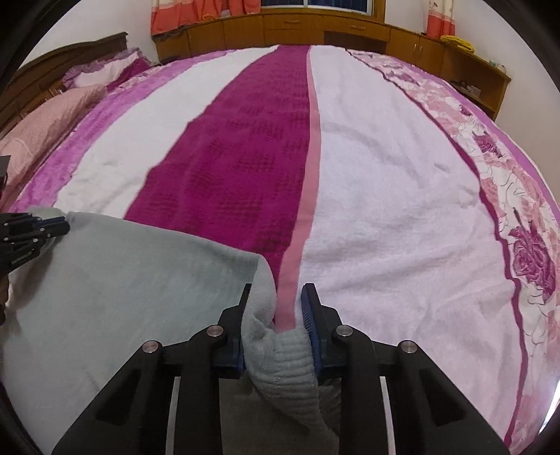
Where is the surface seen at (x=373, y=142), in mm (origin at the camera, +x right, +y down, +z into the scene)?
(102, -99, 203)

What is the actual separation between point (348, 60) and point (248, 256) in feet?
2.65

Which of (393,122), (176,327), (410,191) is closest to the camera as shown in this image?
(176,327)

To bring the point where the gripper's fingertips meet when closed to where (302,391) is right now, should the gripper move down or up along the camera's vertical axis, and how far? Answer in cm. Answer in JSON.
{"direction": "down", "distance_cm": 2.6}

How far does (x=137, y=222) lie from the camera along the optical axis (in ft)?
0.55

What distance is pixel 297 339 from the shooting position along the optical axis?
83 mm

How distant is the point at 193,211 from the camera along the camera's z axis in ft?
0.55

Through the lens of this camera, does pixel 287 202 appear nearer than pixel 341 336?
No

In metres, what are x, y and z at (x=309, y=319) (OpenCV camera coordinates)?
(0.013, 0.038, 0.090)

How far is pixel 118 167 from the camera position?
9.07 inches

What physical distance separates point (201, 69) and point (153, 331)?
0.81m

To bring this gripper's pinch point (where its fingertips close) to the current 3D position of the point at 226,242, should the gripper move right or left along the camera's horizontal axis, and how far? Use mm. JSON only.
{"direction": "left", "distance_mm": 38}

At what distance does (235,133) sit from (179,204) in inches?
4.47

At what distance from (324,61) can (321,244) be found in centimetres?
68.7

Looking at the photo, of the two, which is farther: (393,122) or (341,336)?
(393,122)

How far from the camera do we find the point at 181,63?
0.80 m

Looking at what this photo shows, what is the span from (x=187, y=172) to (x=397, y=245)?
0.20 m

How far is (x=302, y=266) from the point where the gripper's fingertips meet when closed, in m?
0.02

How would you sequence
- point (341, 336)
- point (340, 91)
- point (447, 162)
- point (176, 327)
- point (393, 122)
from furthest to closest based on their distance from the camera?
1. point (340, 91)
2. point (393, 122)
3. point (447, 162)
4. point (176, 327)
5. point (341, 336)

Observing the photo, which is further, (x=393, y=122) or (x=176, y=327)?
(x=393, y=122)

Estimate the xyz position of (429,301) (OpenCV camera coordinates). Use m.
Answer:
(0.098, 0.043, 0.111)

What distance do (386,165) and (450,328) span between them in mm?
152

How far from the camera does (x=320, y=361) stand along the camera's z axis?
6.2 cm

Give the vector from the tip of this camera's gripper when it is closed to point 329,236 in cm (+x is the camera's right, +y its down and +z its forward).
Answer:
(3.3, -3.5, 1.5)

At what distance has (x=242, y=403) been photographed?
8.5 cm

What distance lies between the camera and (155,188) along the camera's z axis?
0.19 m

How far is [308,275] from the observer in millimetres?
130
